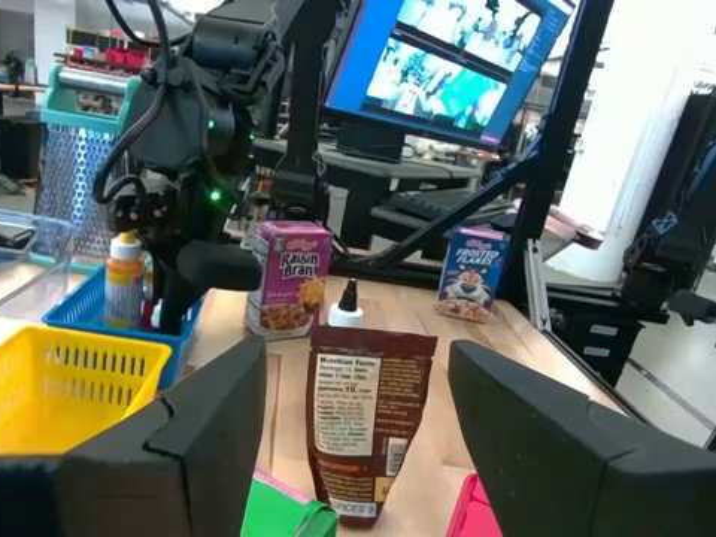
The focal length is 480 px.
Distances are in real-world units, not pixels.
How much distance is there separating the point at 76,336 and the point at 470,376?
332mm

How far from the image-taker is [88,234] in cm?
60.2

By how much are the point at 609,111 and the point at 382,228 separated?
252.9cm

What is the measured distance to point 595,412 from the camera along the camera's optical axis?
0.241 ft

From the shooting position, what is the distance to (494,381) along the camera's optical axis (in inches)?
3.42

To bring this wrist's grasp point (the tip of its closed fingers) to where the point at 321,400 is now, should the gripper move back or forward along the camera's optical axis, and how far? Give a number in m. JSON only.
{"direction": "forward", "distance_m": 0.185}

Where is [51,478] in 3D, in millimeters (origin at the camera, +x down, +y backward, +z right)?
(15, -33, -23)

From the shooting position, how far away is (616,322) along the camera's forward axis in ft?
3.103

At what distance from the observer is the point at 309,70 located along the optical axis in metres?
0.634

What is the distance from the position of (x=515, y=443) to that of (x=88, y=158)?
2.069ft

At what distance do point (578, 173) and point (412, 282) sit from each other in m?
2.810

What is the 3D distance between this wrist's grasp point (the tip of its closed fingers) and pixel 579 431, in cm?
5.2

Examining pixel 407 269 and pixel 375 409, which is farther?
pixel 407 269

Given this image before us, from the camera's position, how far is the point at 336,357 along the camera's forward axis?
0.288 meters

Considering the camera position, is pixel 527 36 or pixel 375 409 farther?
pixel 527 36

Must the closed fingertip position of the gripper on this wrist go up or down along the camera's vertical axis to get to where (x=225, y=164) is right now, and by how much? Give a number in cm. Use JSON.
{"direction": "up", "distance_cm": 10.7}

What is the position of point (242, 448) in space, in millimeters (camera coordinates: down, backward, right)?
(31, -83, -20)

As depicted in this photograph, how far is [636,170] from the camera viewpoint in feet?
9.965

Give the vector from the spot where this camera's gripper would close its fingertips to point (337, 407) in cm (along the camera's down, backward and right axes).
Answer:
(6.6, -18.7, -1.3)

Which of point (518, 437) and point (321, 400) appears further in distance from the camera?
point (321, 400)

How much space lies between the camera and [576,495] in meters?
0.066

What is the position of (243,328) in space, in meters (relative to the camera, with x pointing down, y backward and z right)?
(0.072, -0.569, -0.138)

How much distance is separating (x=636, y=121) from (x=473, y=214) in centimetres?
269.8

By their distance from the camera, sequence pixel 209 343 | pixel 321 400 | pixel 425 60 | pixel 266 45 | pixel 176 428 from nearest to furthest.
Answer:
1. pixel 176 428
2. pixel 321 400
3. pixel 266 45
4. pixel 209 343
5. pixel 425 60

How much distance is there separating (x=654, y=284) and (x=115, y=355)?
36.04 inches

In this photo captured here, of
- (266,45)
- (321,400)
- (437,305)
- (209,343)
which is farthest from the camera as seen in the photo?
(437,305)

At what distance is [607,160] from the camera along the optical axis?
3.118m
